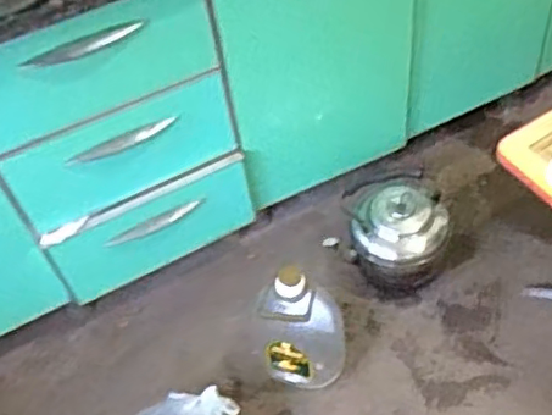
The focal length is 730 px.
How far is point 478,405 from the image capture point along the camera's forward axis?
1.430 m

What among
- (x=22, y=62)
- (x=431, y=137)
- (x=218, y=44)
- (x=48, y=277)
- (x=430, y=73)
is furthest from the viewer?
(x=431, y=137)

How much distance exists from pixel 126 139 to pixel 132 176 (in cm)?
7.7

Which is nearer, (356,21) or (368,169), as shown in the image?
(356,21)

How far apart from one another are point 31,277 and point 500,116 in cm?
122.2

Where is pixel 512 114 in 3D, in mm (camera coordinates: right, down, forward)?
(636, -253, 1946)

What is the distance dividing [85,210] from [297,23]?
1.714ft

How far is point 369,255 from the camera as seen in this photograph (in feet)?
5.116

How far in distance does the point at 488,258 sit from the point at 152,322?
78.2 centimetres

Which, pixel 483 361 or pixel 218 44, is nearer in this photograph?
pixel 218 44

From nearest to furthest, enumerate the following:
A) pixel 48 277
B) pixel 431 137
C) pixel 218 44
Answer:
1. pixel 218 44
2. pixel 48 277
3. pixel 431 137

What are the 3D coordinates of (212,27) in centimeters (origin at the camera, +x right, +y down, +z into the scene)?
(-9.9, -29.7, 131.1)

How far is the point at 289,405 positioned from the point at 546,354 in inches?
21.67

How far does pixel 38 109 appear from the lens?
1275mm

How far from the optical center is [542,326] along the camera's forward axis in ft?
4.898

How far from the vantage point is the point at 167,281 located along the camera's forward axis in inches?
65.68

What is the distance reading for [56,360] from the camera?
159.9cm

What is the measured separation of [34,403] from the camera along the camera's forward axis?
5.152 ft

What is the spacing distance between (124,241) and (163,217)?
3.48 inches

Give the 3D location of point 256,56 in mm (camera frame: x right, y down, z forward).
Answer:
(-30, -277, 1438)

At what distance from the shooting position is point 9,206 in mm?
1374

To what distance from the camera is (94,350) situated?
5.210 ft
